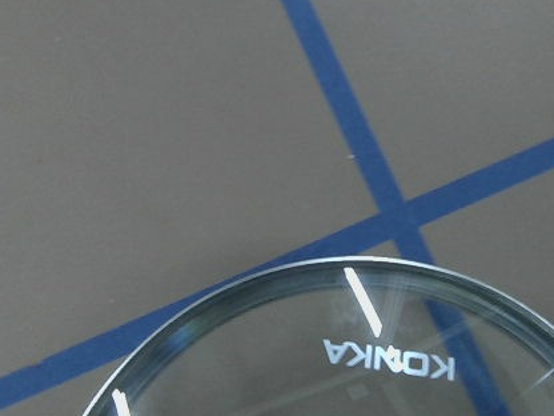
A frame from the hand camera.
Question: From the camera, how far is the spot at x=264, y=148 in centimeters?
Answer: 22.4 centimeters

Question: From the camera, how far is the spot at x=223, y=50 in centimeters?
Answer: 23.3 centimeters

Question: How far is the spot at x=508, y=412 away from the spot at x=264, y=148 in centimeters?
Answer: 12.3 centimeters

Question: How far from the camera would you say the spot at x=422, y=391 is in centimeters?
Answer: 20.0 centimeters

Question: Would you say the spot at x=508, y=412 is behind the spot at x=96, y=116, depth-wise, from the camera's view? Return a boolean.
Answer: false

